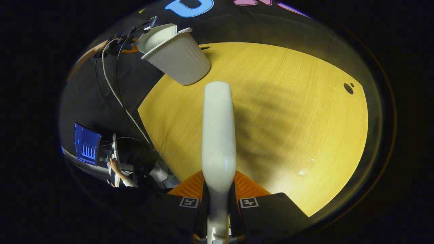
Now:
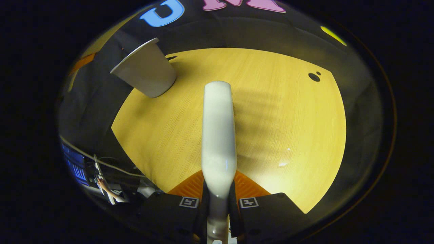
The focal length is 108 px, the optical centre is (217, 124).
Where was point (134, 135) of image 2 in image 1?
[159, 121]
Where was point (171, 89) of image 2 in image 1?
[204, 80]
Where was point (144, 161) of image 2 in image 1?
[166, 147]
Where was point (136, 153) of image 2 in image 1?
[158, 138]
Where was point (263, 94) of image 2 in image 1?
[299, 97]
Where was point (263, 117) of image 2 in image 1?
[296, 122]
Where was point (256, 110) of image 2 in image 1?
[290, 113]
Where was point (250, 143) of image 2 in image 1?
[277, 147]
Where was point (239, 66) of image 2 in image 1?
[276, 64]
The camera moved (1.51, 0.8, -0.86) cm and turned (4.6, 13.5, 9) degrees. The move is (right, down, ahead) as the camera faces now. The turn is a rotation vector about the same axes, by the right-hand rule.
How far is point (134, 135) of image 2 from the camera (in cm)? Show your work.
Match in image 1: (159, 121)
Lens distortion: too large to triangulate
Estimated depth ≈ 34.5 cm
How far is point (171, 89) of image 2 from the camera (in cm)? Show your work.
Match in image 1: (204, 80)
Lens distortion: too large to triangulate
Estimated depth ≈ 38.1 cm
